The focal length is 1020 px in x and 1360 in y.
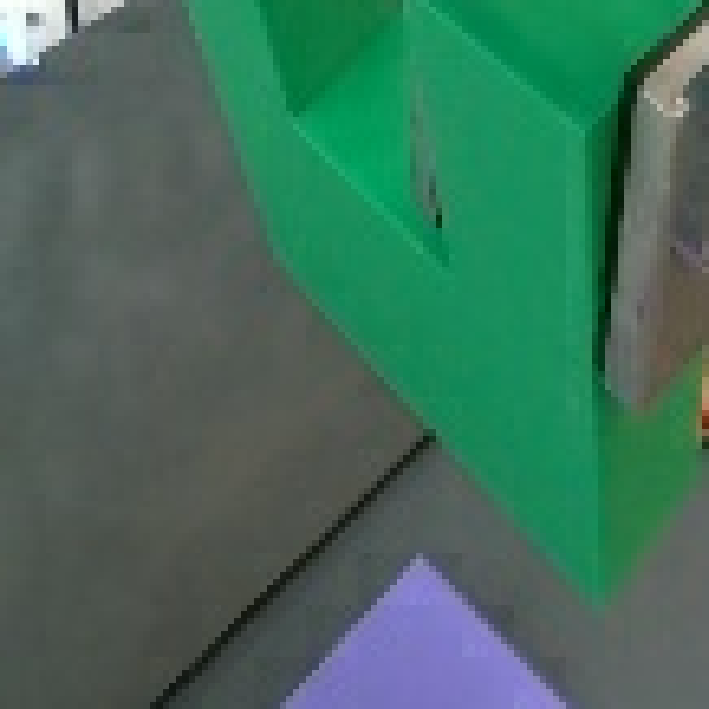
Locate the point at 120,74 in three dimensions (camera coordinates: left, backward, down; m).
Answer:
(0.101, -0.474, -0.092)

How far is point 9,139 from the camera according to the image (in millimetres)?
453

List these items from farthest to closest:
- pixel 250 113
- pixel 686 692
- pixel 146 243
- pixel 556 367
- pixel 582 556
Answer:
pixel 146 243
pixel 686 692
pixel 250 113
pixel 582 556
pixel 556 367

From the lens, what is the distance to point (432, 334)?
0.177m

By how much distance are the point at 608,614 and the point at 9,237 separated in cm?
29.3

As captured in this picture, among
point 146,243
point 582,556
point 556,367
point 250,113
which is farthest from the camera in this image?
point 146,243

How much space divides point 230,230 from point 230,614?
13.4cm

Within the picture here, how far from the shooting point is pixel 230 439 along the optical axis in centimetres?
48.7

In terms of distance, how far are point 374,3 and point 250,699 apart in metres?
0.331

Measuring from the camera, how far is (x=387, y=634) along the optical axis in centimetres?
41.2

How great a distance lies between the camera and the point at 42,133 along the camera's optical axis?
0.459 m

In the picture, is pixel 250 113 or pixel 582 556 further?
pixel 250 113

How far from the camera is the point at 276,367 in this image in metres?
0.499

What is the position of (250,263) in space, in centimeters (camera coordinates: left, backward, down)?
(4.8, -49.6, -3.2)

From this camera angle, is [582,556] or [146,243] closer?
[582,556]

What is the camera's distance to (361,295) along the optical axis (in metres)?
0.197

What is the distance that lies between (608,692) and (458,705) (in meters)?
0.094

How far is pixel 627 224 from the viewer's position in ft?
0.390

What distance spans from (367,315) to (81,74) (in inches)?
12.01

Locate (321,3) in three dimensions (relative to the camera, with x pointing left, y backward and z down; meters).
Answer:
(0.005, -0.174, -0.043)

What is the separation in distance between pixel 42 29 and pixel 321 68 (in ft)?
1.652

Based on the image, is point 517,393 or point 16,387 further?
point 16,387

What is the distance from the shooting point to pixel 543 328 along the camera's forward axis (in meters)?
0.141
